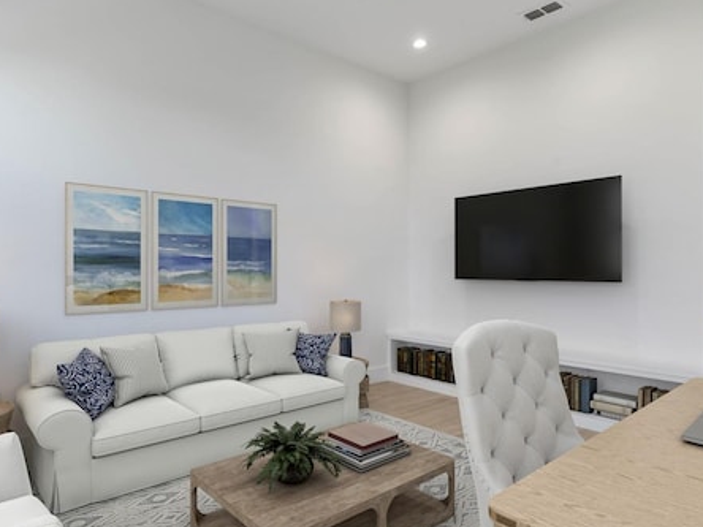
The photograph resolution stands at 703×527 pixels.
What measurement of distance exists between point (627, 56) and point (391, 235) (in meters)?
2.61

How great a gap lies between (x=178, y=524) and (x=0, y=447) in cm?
96

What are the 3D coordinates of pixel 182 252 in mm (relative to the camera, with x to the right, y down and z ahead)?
(-1388, -90, 3742)

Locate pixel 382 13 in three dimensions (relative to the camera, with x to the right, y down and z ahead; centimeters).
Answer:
(24, -215, 416)

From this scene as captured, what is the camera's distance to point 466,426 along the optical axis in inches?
55.7

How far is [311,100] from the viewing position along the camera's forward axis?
4753mm

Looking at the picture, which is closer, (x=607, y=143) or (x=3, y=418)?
(x=3, y=418)

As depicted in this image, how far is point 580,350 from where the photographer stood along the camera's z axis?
4.39m

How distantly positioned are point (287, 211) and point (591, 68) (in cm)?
292

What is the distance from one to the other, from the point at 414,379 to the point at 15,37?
460 centimetres

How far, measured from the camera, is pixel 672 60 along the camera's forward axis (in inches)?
158

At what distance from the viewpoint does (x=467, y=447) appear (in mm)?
1428

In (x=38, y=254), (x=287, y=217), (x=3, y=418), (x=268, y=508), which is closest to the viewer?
(x=268, y=508)

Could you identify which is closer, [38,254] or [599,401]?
[38,254]

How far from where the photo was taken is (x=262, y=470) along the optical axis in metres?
2.13

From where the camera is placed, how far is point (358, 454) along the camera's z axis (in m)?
2.32

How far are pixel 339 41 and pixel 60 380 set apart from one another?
3844 mm

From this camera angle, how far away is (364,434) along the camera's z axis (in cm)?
247

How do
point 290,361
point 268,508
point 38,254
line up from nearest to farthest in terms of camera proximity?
point 268,508 → point 38,254 → point 290,361

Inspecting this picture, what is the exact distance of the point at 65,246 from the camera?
3.12 m

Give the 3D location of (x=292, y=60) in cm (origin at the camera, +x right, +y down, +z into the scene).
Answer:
(-59, -196, 458)

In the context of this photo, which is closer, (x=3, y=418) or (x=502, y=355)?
(x=502, y=355)

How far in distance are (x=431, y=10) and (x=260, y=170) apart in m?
1.99
